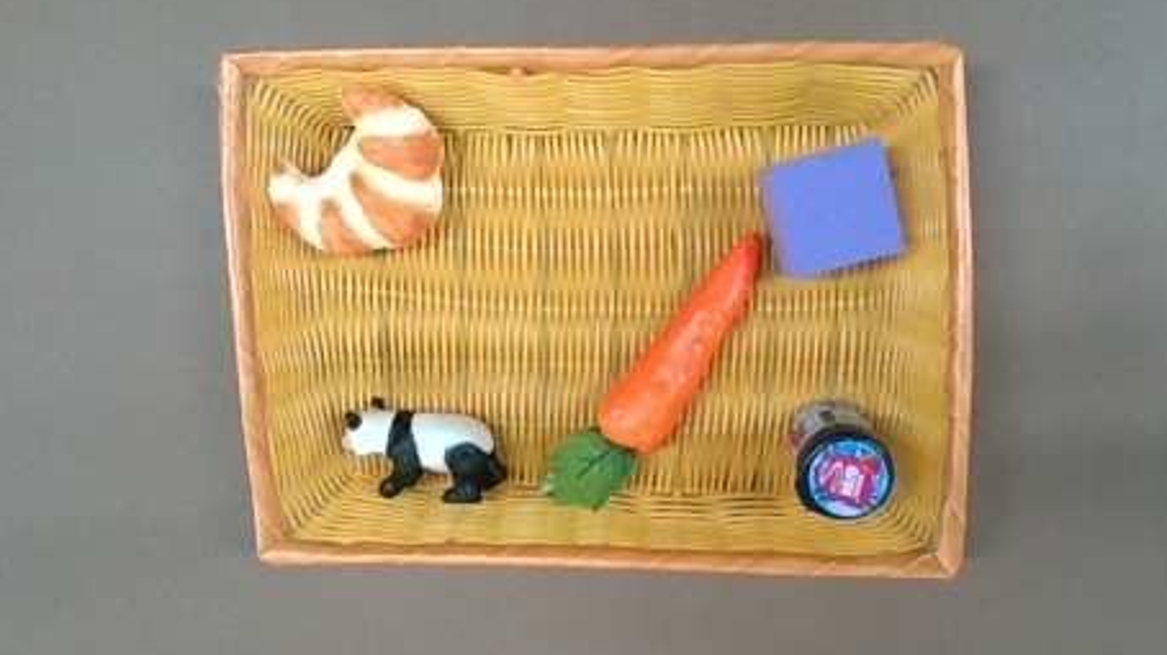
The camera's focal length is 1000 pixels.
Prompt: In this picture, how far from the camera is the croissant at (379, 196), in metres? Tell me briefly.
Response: The distance between the lens and the croissant at (379, 196) is 0.549 m.

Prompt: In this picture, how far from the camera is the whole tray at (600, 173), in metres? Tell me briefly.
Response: The distance between the lens and the whole tray at (600, 173) is 0.586 m.

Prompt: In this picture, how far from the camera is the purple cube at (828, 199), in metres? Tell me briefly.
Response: The distance between the lens and the purple cube at (828, 199) is 0.516 m.

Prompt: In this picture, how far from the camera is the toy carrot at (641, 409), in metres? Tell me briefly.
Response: The distance between the lens and the toy carrot at (641, 409) is 0.562 m.

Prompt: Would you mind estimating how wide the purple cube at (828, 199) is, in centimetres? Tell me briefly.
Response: The true width of the purple cube at (828, 199) is 6.4 cm.

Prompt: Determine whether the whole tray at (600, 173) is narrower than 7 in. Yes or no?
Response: No.

